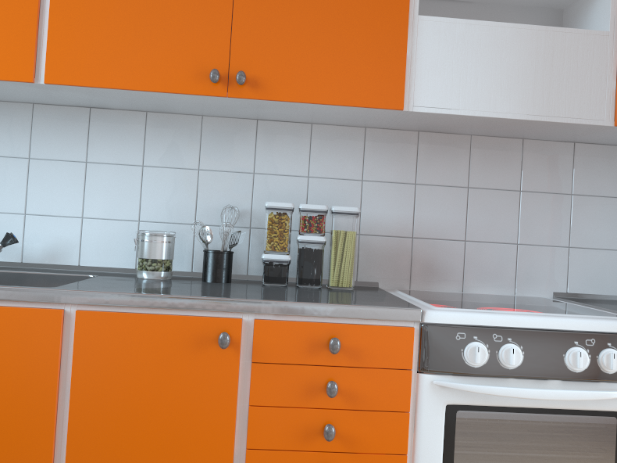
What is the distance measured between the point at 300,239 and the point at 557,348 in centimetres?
82

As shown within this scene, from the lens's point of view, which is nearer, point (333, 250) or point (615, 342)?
point (615, 342)

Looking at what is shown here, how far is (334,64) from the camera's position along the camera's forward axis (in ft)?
6.62

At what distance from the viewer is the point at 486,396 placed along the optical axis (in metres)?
1.73

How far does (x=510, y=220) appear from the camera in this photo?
7.93 feet

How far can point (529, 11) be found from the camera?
2.43m

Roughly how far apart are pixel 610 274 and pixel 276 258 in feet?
3.95

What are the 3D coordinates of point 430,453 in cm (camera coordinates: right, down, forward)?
(30, 55, 172)

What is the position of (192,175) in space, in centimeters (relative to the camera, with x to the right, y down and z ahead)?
(-39, -19, 235)

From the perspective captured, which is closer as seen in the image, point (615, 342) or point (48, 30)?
point (615, 342)

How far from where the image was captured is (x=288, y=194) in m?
2.37

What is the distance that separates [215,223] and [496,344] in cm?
105

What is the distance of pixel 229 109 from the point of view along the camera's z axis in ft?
7.26

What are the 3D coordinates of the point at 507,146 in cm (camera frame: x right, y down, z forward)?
(70, -30, 242)

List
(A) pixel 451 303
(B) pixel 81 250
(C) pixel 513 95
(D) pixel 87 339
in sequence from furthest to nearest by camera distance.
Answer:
(B) pixel 81 250, (C) pixel 513 95, (A) pixel 451 303, (D) pixel 87 339

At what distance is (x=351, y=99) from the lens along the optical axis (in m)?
2.02

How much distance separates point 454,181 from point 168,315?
1177 millimetres

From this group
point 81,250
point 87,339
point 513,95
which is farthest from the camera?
point 81,250

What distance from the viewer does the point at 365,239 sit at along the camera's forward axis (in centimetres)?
239

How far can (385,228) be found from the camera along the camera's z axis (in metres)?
2.39

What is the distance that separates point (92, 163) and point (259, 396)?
1.08 metres

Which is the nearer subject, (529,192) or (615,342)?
(615,342)

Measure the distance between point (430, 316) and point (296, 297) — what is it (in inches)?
13.8
